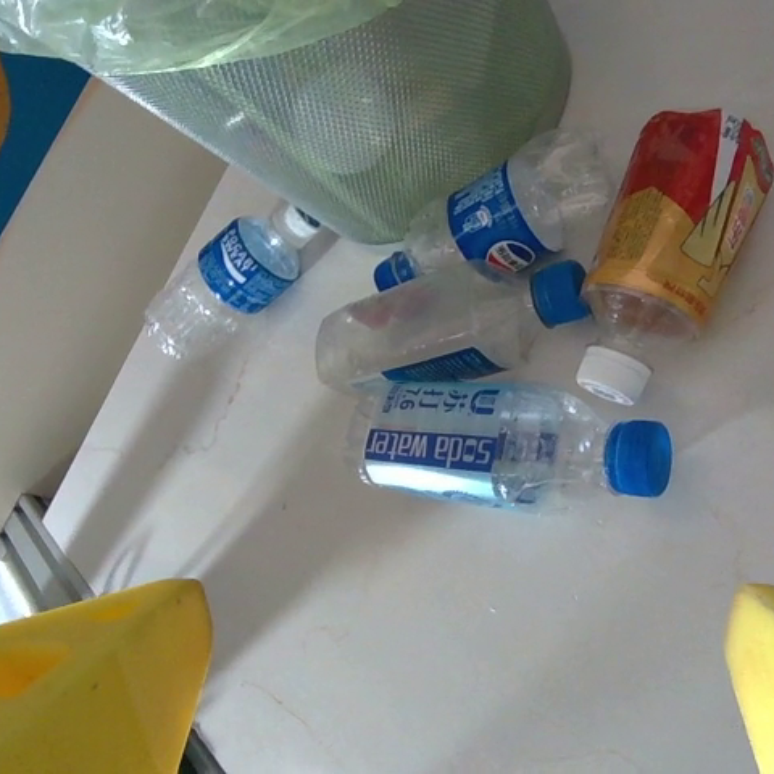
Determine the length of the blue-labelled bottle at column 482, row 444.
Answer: About 161 mm
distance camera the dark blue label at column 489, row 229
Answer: About 339 mm
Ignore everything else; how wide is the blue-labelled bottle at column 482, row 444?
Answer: About 55 mm
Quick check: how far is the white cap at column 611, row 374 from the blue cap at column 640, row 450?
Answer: About 39 mm
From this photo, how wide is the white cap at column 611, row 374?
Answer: About 30 mm
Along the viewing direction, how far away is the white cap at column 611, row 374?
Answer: About 279 mm
